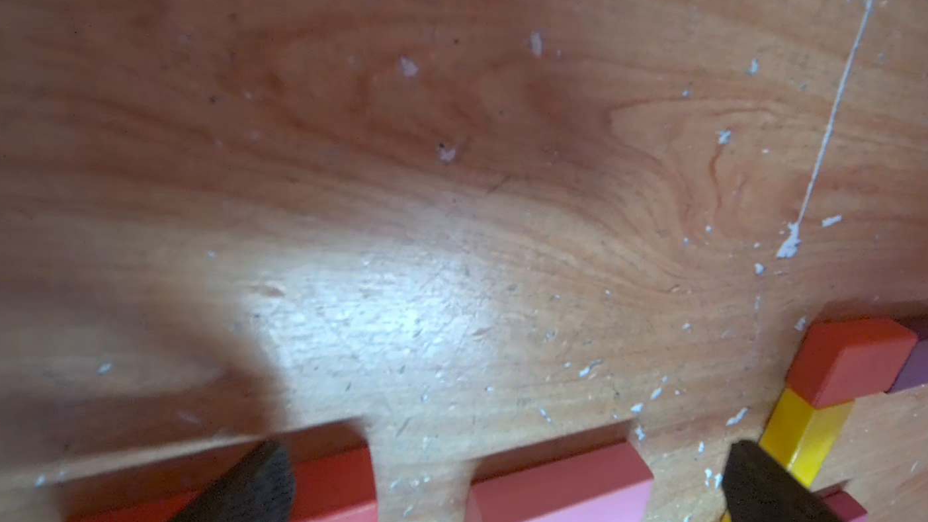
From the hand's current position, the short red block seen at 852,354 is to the right.
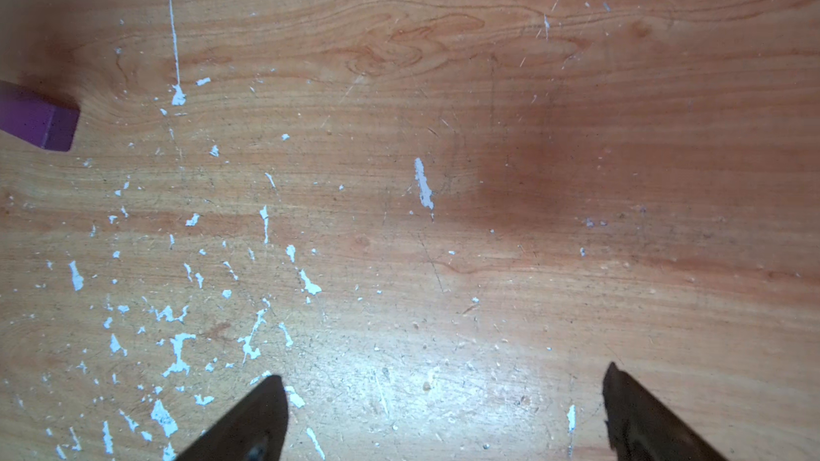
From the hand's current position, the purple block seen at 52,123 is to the left.
